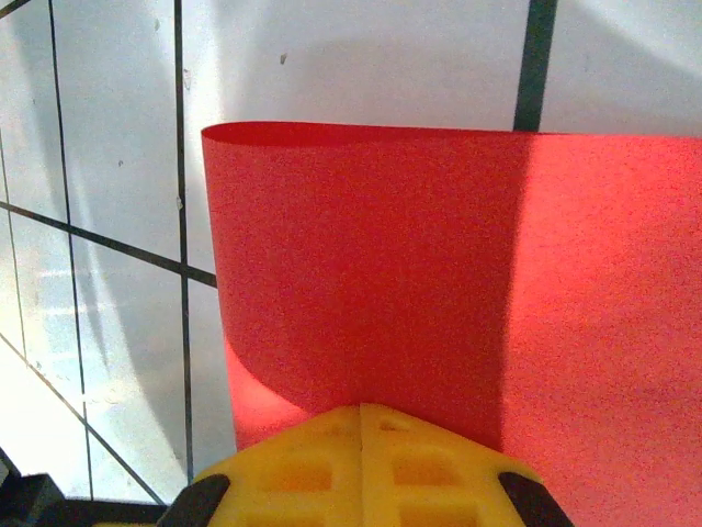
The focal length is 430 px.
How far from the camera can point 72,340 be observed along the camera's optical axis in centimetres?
21.5

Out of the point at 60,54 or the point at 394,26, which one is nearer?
the point at 394,26

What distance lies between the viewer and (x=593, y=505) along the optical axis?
6.7cm

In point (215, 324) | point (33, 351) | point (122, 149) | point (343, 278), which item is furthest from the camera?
point (33, 351)

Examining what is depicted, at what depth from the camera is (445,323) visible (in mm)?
74

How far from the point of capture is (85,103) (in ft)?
0.547

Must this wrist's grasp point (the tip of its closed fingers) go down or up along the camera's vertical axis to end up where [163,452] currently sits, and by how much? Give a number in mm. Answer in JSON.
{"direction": "down", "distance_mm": 36}

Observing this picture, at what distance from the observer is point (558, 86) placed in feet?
0.202

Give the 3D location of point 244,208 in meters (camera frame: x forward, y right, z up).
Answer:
(0.098, -0.024, 0.014)

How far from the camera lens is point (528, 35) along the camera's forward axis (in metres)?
0.063

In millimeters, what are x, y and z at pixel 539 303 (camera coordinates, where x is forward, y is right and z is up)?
(64, 28, -5)

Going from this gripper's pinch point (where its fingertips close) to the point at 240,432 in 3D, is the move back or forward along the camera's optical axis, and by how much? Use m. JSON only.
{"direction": "forward", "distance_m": 0.029}

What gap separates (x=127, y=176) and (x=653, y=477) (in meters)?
0.164

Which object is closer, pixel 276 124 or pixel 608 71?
pixel 608 71

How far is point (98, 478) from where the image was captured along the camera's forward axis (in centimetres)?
21.9

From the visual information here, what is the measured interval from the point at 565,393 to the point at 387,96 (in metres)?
0.059

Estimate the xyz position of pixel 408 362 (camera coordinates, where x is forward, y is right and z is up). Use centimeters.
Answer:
(8.0, 1.1, -1.8)

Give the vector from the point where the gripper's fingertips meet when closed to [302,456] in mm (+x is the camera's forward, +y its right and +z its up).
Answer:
(-23, -10, 4)

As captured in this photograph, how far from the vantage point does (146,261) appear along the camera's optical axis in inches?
5.95

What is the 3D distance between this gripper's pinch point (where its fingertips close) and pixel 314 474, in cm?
2.4

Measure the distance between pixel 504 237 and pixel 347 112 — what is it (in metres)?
0.042

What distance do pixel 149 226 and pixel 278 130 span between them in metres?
0.077

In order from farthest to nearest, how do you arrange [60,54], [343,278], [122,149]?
[60,54] > [122,149] > [343,278]

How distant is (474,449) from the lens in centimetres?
6.9

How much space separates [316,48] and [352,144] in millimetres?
28
